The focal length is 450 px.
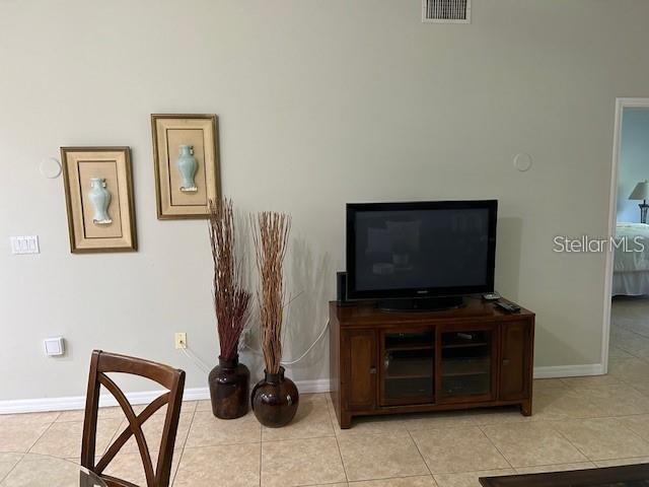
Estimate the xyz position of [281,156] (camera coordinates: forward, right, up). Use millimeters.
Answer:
(2938, -280, 564)

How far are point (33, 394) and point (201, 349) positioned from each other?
1104 mm

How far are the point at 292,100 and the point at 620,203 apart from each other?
655cm

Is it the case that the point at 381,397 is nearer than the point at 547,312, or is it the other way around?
the point at 381,397

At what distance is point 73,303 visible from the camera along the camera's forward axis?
292cm

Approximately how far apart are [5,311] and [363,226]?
2334 mm

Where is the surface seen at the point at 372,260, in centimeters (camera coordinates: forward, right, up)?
(278, 30, -10)

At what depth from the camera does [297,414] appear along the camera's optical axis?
285 centimetres

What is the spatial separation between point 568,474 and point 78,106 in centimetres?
307

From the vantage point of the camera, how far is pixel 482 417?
2.80 meters

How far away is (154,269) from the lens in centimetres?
295

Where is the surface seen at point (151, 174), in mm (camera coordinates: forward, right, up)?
(2865, -1097, 441)

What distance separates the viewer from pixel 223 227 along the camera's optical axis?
113 inches

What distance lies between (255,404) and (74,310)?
1.33m

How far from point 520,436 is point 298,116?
7.69 feet

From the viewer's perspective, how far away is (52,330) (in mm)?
2920

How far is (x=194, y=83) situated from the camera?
2828 millimetres

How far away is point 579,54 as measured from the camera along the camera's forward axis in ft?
10.1

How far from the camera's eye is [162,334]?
2998mm

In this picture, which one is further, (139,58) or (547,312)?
(547,312)
